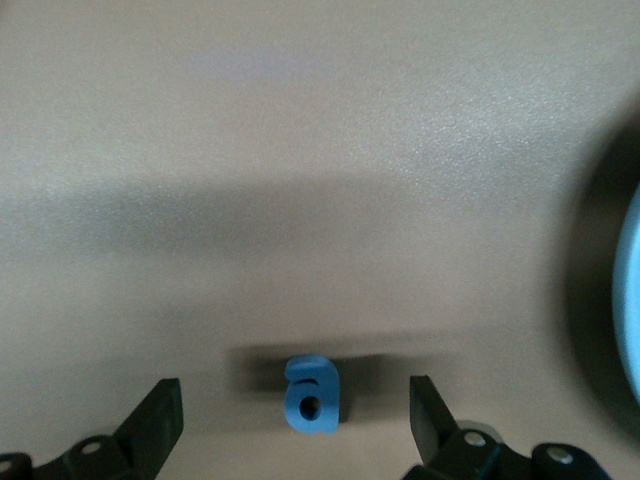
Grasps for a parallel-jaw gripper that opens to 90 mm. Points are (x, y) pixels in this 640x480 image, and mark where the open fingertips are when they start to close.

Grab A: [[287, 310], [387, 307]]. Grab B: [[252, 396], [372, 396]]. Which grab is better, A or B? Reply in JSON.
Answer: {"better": "B", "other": "misses"}

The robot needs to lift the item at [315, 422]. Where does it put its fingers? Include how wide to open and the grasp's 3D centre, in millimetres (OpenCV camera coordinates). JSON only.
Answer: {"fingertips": [[259, 389], [365, 393]], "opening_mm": 46, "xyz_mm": [-4, 65, 168]}

